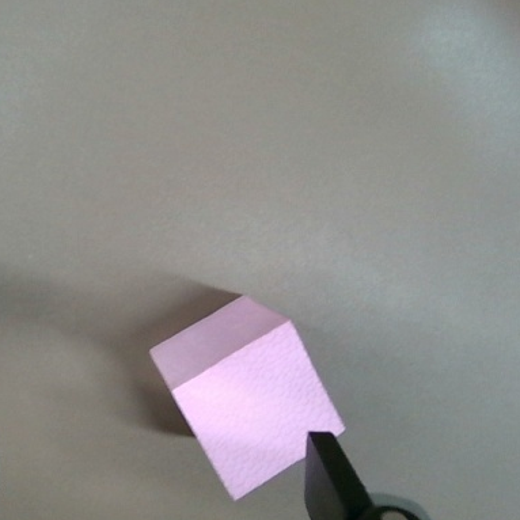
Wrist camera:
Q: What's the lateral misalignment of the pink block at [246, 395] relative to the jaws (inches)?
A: Best guess: 1.4 inches to the right.
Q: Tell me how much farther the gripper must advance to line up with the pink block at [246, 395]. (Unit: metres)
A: 0.062 metres forward.
